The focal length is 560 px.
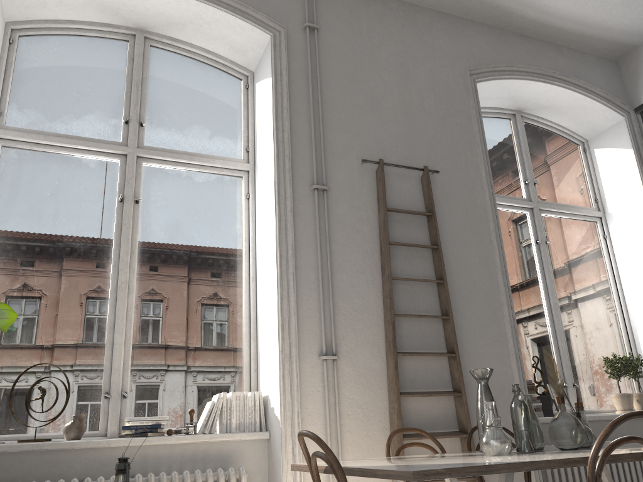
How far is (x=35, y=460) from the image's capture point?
296 centimetres

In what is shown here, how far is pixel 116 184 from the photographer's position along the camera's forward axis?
385cm

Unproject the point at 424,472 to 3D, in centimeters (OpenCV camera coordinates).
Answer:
(31, 68, 167)

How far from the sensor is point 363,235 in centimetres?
388

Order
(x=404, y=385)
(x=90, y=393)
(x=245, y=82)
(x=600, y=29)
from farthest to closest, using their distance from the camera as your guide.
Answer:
(x=600, y=29) > (x=245, y=82) > (x=404, y=385) > (x=90, y=393)

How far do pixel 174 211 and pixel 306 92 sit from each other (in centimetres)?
130

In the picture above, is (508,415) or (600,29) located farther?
(600,29)

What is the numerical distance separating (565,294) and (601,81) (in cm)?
220

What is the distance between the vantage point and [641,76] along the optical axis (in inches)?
218

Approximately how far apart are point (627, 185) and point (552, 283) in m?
1.34

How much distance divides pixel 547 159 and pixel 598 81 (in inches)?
35.2

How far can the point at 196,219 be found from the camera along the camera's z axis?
3995 mm

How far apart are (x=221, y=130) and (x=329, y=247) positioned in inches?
53.1

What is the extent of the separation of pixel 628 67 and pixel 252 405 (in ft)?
16.5

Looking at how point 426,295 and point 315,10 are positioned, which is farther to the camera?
point 315,10

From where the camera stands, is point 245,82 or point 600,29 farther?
point 600,29

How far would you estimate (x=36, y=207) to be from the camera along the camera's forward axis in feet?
11.8

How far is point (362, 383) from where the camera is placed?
3.52 meters

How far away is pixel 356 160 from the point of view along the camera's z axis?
13.4 feet

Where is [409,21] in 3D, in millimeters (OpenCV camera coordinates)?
(750, -1920, 4768)

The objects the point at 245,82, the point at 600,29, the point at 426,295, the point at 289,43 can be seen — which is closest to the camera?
the point at 426,295

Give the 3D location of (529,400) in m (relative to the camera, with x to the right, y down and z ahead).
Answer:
(1.00, 0.75, 2.69)

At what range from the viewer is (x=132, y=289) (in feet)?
12.0
